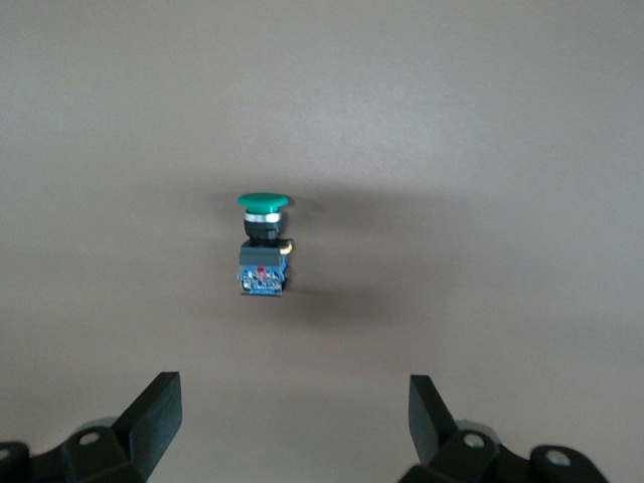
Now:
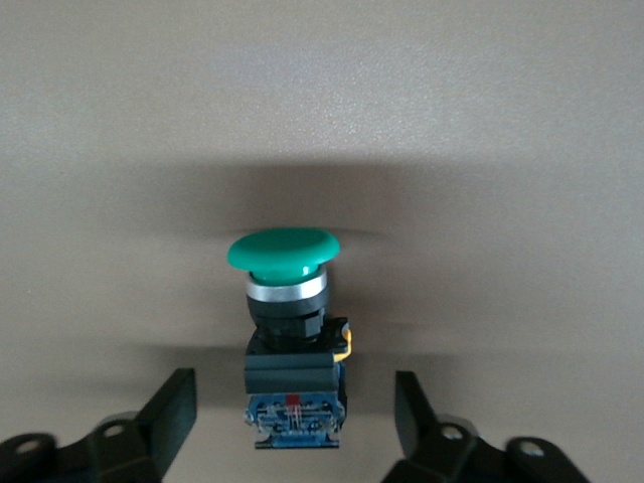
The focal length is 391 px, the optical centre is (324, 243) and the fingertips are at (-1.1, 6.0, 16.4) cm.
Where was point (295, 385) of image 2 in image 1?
[262, 262]
